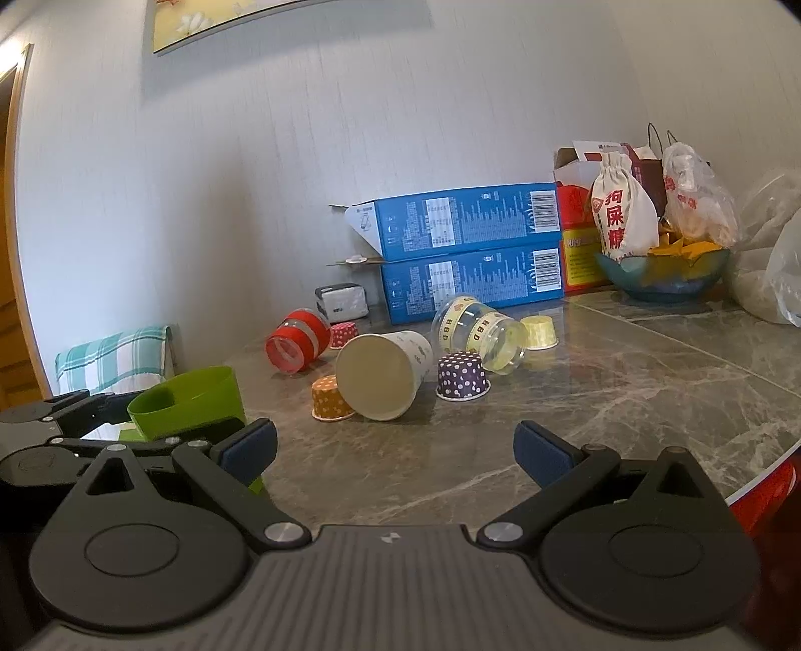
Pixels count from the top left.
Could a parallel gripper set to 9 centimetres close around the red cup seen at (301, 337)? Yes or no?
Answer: yes
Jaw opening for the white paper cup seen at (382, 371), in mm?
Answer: To fit around the white paper cup seen at (382, 371), the fingers should spread 73 millimetres.
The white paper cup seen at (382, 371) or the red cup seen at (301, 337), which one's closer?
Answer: Of the red cup seen at (301, 337) and the white paper cup seen at (382, 371), the one in front from the camera's view is the white paper cup.
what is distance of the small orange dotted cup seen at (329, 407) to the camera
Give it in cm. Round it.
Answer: The small orange dotted cup seen at (329, 407) lies at roughly 31 centimetres from the camera.
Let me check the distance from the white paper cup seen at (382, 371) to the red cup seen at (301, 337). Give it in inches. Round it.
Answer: The white paper cup seen at (382, 371) and the red cup seen at (301, 337) sit about 8 inches from each other.
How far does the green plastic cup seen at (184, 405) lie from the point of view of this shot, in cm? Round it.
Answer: In camera coordinates, the green plastic cup seen at (184, 405) has a depth of 17 centimetres.
